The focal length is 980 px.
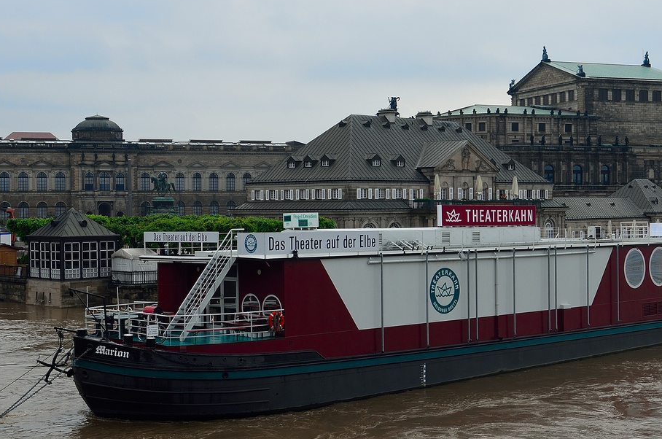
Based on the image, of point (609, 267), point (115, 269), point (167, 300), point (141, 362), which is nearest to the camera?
point (141, 362)

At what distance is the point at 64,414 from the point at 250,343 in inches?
268

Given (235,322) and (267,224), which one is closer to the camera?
(235,322)

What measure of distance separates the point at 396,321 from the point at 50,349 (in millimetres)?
18705

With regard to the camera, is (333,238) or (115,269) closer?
(333,238)

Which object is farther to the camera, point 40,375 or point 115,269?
point 115,269

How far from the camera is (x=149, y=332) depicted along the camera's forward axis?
28200 millimetres

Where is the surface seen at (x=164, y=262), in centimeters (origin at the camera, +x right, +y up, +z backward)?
(-580, -152, -3422)

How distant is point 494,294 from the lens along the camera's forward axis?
3661 cm

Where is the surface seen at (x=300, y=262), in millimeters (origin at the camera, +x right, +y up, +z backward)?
(-968, -1370, -30697)

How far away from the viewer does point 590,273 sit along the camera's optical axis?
40.6 metres

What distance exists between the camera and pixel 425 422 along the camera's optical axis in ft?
95.8

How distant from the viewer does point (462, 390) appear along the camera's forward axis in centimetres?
3375

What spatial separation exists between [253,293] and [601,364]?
1601 centimetres

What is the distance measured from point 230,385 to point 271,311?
2813 millimetres

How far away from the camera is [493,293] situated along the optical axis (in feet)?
120

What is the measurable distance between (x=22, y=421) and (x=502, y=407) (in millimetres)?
15072

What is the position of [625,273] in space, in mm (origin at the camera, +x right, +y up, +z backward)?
(12879, -2385, -42251)

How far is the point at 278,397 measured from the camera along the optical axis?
29.3m

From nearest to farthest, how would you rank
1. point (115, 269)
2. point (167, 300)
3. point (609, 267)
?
1. point (167, 300)
2. point (609, 267)
3. point (115, 269)

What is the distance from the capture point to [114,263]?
228ft

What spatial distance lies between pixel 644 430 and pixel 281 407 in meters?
10.8

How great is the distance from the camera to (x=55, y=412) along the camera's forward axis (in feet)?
103
